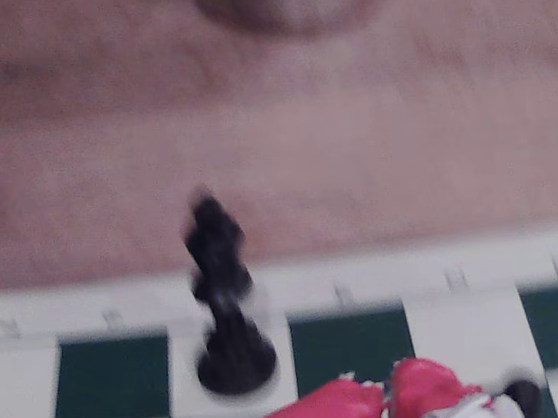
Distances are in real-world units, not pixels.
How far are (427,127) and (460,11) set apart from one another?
0.085 m

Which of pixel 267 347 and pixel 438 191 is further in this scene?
pixel 438 191

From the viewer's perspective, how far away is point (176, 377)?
262 millimetres

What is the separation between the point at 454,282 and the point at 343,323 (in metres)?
0.036

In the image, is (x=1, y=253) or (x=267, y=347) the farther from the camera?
(x=1, y=253)

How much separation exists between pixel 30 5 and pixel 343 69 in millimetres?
164

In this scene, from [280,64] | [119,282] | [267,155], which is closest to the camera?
[119,282]

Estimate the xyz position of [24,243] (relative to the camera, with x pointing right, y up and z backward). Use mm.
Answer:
(-86, -12, -310)

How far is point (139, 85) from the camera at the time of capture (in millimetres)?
373

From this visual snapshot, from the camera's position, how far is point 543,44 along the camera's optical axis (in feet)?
1.217

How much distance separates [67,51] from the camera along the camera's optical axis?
398mm

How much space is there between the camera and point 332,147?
0.332 m

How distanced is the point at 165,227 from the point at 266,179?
3.9 centimetres

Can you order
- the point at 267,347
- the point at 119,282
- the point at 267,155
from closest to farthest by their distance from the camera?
1. the point at 267,347
2. the point at 119,282
3. the point at 267,155

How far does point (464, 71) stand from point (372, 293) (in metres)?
0.121

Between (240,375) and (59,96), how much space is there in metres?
0.169

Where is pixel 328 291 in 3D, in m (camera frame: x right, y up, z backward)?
(0.015, -0.025, -0.282)

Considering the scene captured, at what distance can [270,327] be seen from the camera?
27.2 centimetres

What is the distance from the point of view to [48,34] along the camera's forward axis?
0.409 m

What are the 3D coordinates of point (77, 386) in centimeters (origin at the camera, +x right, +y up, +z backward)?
(-5.8, -5.1, -26.2)

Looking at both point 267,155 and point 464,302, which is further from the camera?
point 267,155

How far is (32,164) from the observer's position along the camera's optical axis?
34.1 centimetres

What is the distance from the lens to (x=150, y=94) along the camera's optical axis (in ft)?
1.207
